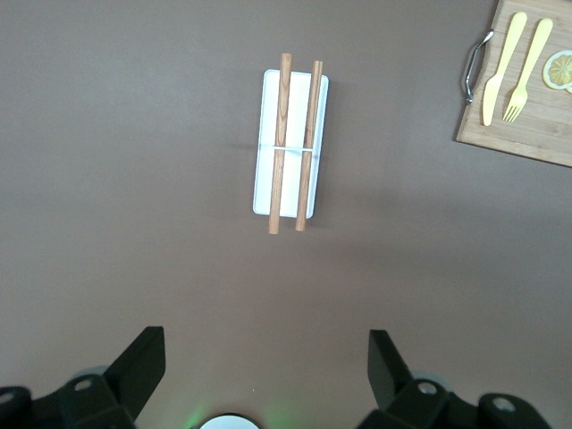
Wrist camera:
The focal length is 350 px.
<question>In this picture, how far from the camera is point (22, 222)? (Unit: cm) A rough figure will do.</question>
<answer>62cm or so.</answer>
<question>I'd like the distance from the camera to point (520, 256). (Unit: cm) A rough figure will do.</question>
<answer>65cm from the camera.</answer>
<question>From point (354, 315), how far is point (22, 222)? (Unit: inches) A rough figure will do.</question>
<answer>That's roughly 25in.</answer>
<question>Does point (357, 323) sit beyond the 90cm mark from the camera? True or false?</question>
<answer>false</answer>
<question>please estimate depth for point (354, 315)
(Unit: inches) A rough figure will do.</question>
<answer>Maybe 26in.</answer>
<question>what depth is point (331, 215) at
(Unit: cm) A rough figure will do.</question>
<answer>Its depth is about 62cm.</answer>
